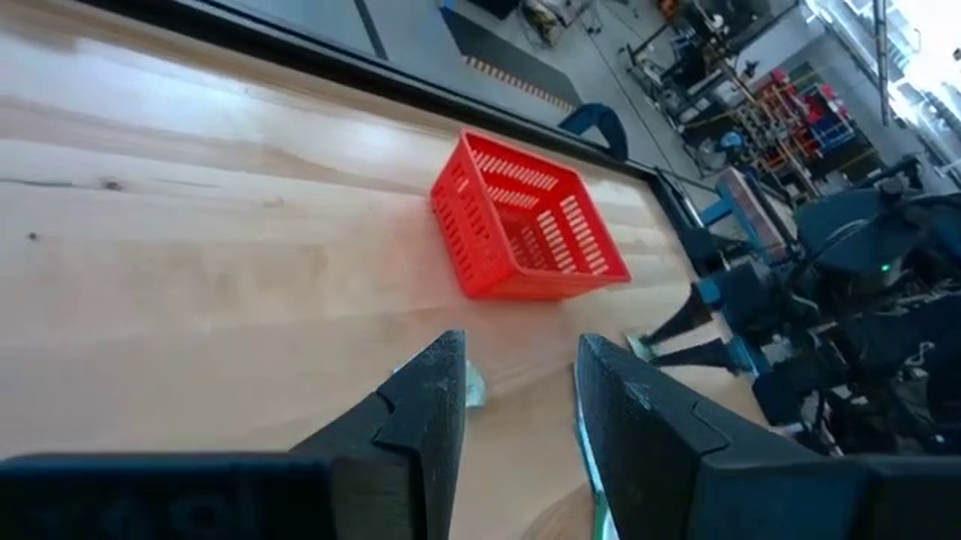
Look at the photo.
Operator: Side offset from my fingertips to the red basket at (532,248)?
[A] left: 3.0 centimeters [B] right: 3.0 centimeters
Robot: [B]
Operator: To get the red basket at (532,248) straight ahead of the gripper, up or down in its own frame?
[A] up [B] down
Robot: [B]
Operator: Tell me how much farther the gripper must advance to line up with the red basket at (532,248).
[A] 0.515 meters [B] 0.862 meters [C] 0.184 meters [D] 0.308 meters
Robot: [D]
